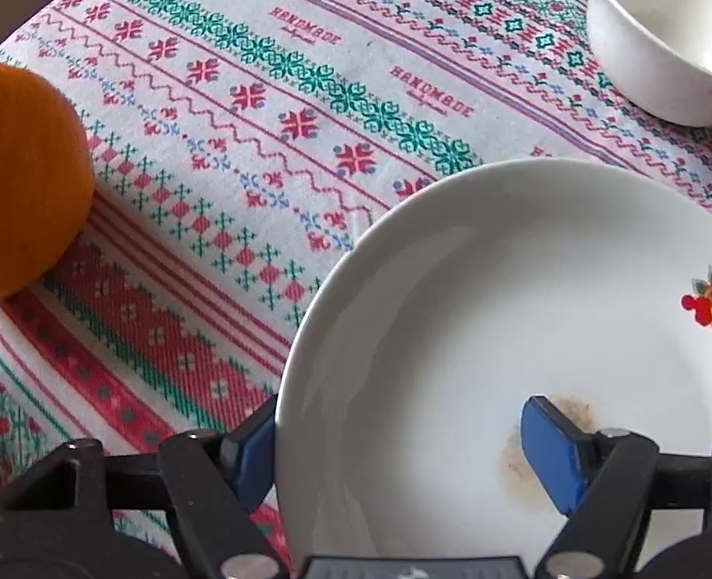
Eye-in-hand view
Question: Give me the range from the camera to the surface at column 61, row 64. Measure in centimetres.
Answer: That's 23 cm.

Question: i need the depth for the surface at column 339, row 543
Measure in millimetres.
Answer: Roughly 132 mm from the viewpoint.

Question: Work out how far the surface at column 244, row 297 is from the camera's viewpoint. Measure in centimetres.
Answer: Roughly 19 cm from the viewpoint.

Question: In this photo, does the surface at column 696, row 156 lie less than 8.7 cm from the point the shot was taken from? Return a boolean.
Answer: False

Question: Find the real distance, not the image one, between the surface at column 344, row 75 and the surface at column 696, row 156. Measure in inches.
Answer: Around 6 in.

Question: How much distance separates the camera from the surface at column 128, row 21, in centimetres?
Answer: Depth: 24 cm.

